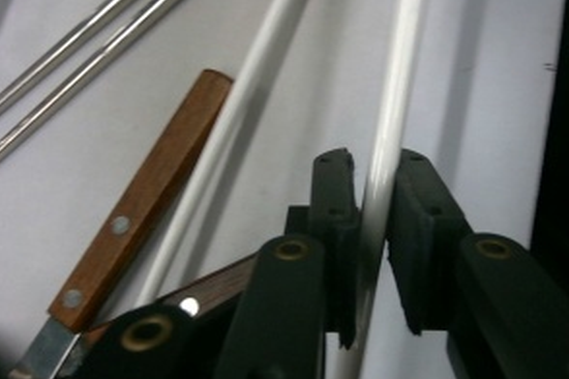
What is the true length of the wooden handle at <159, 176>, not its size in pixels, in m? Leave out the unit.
0.095

